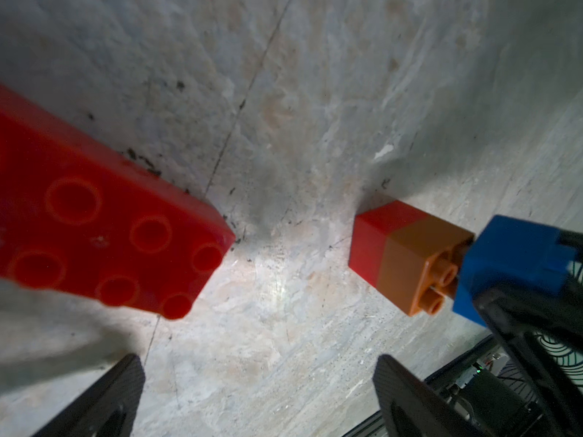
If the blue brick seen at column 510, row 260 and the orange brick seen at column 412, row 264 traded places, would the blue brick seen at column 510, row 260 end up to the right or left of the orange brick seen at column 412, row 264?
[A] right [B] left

B

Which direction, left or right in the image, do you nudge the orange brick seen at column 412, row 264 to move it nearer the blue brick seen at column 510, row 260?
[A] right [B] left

A

